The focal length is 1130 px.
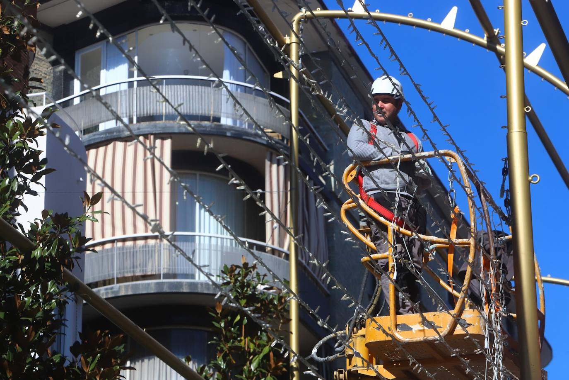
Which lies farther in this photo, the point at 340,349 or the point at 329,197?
the point at 329,197

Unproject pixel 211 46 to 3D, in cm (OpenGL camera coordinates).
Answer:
(-139, 275, -2169)

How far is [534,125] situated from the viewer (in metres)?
9.18

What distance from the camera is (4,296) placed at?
6.84 metres

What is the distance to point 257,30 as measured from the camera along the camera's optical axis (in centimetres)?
607

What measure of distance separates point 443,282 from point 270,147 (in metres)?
11.8

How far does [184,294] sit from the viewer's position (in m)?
19.0

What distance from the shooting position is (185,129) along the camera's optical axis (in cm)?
2030

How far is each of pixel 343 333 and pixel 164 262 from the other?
34.8 ft

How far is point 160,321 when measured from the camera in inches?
759

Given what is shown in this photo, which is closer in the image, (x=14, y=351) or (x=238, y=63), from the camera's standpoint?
(x=14, y=351)

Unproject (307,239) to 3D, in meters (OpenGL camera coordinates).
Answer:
(0.43, -0.92, -21.06)

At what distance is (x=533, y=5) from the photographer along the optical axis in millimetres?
6586

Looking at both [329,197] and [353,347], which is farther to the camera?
[329,197]

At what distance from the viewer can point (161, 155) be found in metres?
20.2

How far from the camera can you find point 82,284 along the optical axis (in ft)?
20.0

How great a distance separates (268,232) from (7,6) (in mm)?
15986

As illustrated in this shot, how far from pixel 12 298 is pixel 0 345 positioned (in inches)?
15.6

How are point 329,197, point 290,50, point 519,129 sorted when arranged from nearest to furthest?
point 519,129 → point 290,50 → point 329,197

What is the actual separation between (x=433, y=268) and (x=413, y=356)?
22123 millimetres

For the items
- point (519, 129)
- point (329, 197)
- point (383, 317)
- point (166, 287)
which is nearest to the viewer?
point (519, 129)

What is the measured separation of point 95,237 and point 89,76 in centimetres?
393

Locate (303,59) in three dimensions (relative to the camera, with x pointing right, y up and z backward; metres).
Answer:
(0.40, 2.73, -23.86)
